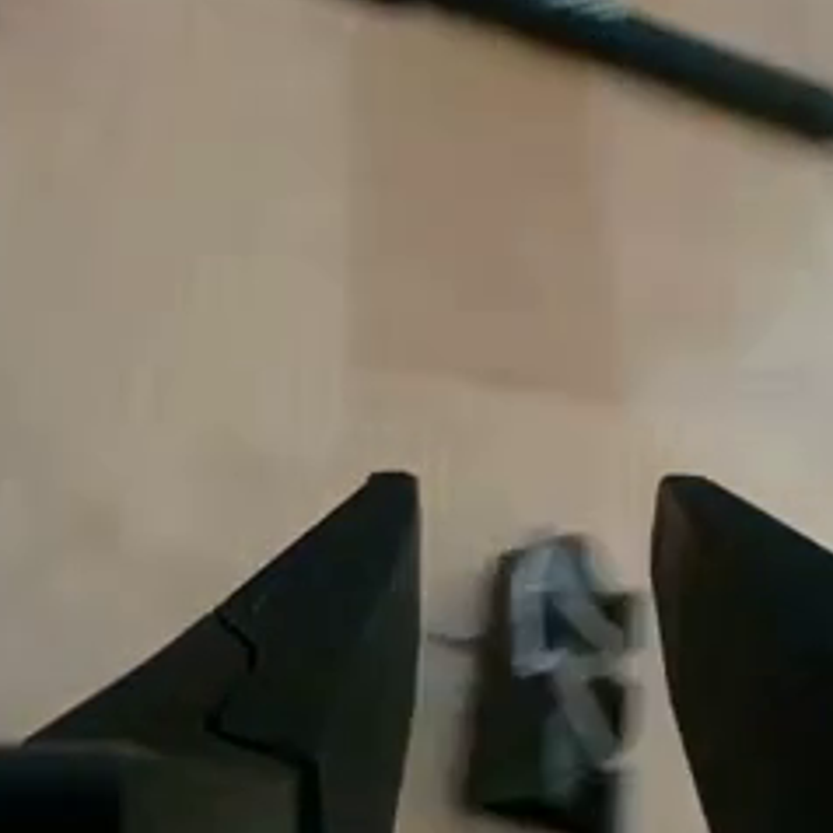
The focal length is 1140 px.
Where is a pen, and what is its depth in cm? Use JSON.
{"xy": [530, 5], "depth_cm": 20.9}
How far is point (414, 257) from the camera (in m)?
0.174
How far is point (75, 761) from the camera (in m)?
0.036
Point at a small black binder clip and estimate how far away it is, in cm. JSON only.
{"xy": [547, 694], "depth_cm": 13.3}
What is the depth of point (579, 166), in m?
0.200
